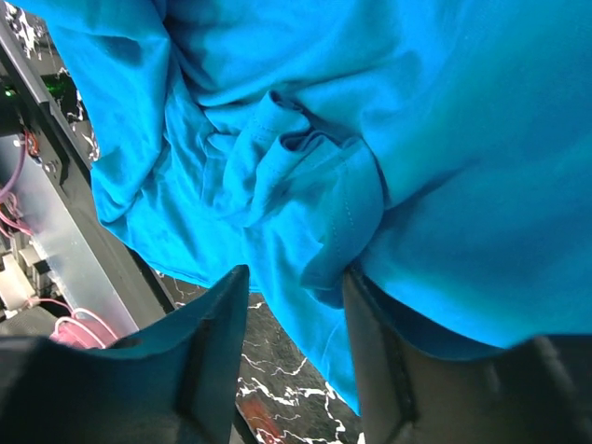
more distant of pixel column 459, row 353 / pixel column 560, row 266	pixel column 560, row 266
range to pixel column 57, row 126	409 mm
measured depth of pixel column 368, row 197	141 mm
